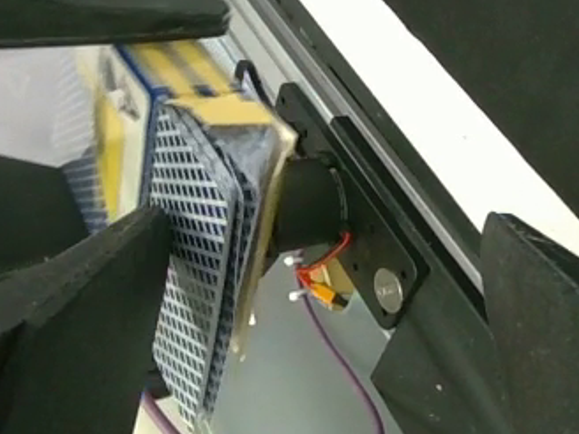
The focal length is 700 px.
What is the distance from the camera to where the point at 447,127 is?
398 mm

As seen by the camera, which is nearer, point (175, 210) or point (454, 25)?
point (175, 210)

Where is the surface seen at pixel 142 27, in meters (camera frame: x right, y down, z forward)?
(-0.035, -0.046, 0.165)

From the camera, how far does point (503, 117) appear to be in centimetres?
35.5

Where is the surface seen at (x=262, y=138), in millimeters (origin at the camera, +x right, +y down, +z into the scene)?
(-5, -16, 138)

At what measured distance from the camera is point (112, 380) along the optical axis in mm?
114

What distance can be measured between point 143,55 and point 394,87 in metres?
0.294

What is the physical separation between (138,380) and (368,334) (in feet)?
1.301

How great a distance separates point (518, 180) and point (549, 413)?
271 millimetres

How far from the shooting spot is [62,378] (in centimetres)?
9.3

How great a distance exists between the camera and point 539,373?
4.14 inches

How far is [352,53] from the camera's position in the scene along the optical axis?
0.470 m

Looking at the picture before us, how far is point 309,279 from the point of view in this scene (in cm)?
54.1

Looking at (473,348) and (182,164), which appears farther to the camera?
(473,348)

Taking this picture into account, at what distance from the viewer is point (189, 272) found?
14.7cm

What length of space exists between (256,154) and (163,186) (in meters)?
0.028

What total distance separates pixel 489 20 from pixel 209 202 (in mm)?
266

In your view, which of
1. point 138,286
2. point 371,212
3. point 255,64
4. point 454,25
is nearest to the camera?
point 138,286

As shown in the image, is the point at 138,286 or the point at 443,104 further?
the point at 443,104

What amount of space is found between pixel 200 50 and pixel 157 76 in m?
0.021

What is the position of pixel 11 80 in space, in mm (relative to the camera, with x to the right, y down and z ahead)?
(-262, -130, 663)

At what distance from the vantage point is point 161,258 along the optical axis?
14.2cm

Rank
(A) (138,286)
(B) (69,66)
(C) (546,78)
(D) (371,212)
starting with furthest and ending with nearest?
1. (D) (371,212)
2. (C) (546,78)
3. (B) (69,66)
4. (A) (138,286)
